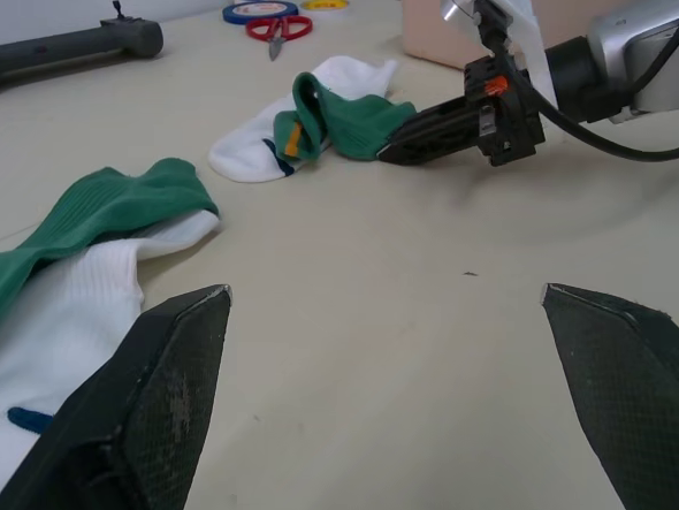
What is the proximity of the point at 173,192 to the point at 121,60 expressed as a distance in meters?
0.389

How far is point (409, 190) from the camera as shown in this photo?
0.962ft

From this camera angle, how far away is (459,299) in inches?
8.54

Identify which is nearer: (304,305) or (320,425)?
(320,425)

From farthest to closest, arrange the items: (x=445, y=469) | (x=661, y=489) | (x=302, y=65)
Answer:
(x=302, y=65)
(x=445, y=469)
(x=661, y=489)

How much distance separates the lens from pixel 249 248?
0.258m

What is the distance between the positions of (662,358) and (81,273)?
234mm

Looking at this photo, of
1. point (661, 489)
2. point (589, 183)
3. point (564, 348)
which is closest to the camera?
point (661, 489)

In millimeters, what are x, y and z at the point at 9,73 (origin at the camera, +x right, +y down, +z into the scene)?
(-336, -185, 461)

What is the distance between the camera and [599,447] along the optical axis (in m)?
0.081

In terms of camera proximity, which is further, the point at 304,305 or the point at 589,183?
the point at 589,183

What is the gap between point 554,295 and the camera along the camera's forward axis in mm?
92

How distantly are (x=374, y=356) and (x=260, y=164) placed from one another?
7.06 inches

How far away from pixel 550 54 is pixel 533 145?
0.050 meters

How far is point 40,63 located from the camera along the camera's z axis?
0.472 m

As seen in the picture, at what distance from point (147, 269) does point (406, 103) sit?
24.6 centimetres

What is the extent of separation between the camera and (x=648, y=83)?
0.231 meters

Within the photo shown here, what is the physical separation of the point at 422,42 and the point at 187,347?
474 millimetres

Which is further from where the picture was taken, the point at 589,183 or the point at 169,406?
the point at 589,183

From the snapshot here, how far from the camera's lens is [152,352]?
0.220 feet

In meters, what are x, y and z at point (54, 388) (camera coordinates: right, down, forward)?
(-0.114, 0.053, 0.181)

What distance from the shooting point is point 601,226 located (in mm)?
254

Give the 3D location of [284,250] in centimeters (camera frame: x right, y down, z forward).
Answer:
(-3.1, -0.3, 25.4)
